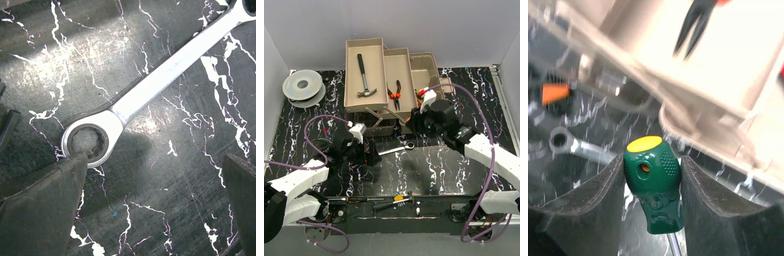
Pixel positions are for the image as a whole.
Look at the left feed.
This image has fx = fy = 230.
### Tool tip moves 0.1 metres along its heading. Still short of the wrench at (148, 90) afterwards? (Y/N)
N.

